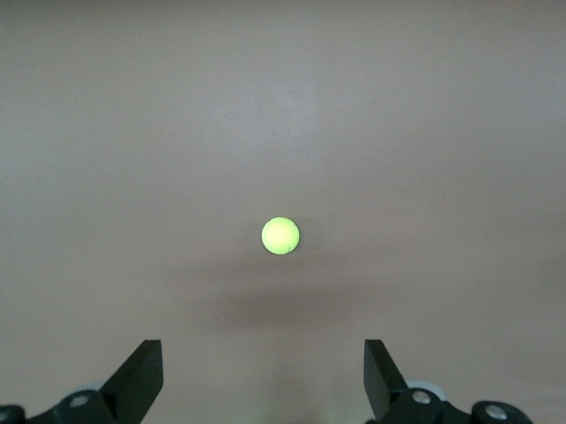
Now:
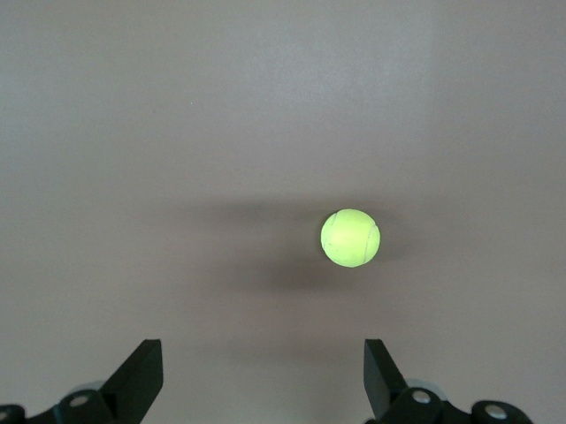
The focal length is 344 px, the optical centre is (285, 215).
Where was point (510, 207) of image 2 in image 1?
[382, 207]
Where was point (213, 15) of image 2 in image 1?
[183, 105]
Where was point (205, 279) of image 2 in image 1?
[188, 276]
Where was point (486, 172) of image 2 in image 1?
[363, 187]
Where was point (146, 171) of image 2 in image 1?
[144, 205]
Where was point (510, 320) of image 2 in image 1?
[397, 283]
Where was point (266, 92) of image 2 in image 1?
[219, 149]
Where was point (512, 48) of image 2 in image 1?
[364, 112]
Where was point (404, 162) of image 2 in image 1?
[311, 184]
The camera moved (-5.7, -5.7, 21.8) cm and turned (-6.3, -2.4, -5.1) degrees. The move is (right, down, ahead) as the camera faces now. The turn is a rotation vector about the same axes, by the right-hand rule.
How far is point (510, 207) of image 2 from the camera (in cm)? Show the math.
Match in image 1: (382, 207)
Lens distortion: small
With the camera's turn undone = (382, 207) rotated by (6.3, 2.4, 5.1) degrees = (401, 178)
Parallax in x = 401 - 510 = -109 px
Pixels from centre = 401 - 285 = 116 px
Depth = (focal length * move right - pixels from centre * move ahead) / parallax = (344 * (-5.7) - 116 * 21.8) / (-109) = (-1960.8 - 2528.8) / (-109) = -4489.6 / (-109) = 41.2 cm
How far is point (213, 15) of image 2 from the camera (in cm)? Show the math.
Match in image 1: (183, 105)
Lens distortion: small
With the camera's turn undone = (183, 105) rotated by (6.3, 2.4, 5.1) degrees = (207, 55)
Parallax in y = 55 - 15 = 40 px
Pixels from centre = 55 - 215 = -160 px
Depth = (focal length * move down - pixels from centre * move ahead) / parallax = (344 * (-5.7) - (-160) * 21.8) / 40 = (-1960.8 - (-3488)) / 40 = 1527.2 / 40 = 38.2 cm
